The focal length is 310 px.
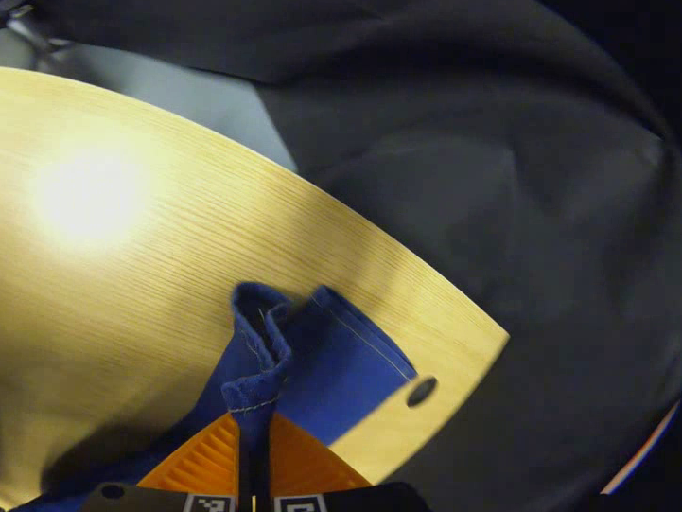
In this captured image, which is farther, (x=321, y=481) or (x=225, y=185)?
(x=225, y=185)

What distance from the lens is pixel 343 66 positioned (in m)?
0.546

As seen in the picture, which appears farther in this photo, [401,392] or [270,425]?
[401,392]

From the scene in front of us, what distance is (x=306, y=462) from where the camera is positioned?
87 millimetres

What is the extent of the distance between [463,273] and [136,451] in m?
0.686

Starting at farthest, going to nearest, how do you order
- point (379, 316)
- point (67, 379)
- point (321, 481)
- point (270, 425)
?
1. point (379, 316)
2. point (67, 379)
3. point (270, 425)
4. point (321, 481)

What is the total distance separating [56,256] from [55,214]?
39mm

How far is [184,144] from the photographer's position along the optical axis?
19.5 centimetres

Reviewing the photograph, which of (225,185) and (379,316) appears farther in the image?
(379,316)

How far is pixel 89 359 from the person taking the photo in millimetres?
186

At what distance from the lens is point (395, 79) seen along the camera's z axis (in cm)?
52.7

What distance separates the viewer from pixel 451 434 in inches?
19.56

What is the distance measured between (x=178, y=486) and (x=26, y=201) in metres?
0.251

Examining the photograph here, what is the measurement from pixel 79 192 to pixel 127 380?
0.202 m

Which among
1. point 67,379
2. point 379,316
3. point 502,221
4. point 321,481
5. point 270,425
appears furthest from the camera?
point 502,221

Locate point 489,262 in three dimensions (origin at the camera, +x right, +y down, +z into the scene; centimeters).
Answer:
(32.0, 0.8, 59.2)

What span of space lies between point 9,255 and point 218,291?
195 mm

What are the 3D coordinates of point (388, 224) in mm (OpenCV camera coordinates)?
(119, -87, 738)

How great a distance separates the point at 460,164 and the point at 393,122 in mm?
185

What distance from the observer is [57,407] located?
6.67 inches

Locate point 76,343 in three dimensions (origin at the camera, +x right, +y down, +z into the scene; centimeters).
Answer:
(-22.6, 8.4, 17.8)

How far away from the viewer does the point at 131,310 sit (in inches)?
7.92

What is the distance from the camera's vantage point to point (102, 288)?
0.185m
